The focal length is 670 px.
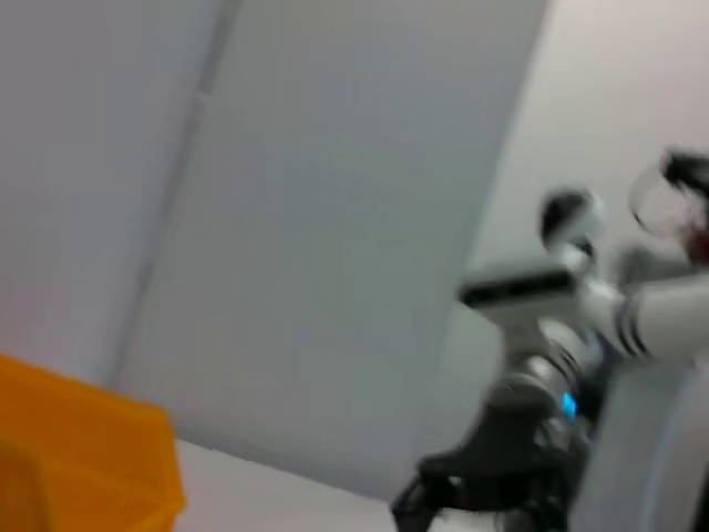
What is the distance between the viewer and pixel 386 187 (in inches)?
33.68

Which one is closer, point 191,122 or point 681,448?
point 191,122

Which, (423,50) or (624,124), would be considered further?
(624,124)

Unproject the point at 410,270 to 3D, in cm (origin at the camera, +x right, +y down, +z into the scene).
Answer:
(8.0, 0.3, 85.3)

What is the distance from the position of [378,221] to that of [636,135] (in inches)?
85.08

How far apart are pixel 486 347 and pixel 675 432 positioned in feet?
2.91

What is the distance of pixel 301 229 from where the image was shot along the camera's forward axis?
0.87 m

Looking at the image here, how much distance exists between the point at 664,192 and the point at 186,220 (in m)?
2.30

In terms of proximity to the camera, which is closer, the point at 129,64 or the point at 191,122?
the point at 129,64

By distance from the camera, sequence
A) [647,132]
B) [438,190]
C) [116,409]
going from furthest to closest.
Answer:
[647,132] > [438,190] > [116,409]

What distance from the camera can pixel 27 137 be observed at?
574mm

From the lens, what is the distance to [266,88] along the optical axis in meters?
0.87

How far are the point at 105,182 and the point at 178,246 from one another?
0.18m

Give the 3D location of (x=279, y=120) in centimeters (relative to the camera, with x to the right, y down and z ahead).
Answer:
(-8.7, -19.2, 87.0)

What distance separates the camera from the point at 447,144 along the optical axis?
0.85 m

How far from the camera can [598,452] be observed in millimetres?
1996

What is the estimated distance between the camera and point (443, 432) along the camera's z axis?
275.0cm

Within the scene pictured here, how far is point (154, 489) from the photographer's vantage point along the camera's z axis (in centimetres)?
50.4

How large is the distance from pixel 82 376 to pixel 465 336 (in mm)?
2090

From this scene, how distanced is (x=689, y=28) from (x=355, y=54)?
2.34 m

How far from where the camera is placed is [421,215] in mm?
851

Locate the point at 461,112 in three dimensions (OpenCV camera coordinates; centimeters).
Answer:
(14.3, -19.6, 84.6)

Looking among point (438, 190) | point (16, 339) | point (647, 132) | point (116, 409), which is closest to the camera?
point (116, 409)
